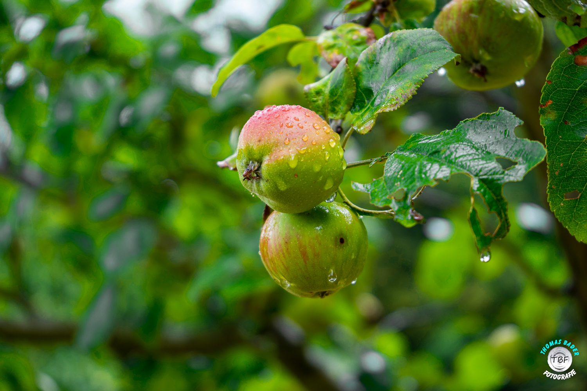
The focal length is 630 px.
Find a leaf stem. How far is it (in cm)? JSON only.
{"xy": [366, 211], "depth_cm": 32.5}
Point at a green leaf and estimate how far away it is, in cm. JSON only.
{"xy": [458, 159], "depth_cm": 28.1}
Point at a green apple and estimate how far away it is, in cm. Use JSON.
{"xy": [289, 158], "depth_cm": 30.1}
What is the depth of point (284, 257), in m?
0.327
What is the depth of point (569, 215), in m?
0.314
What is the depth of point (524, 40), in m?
0.364
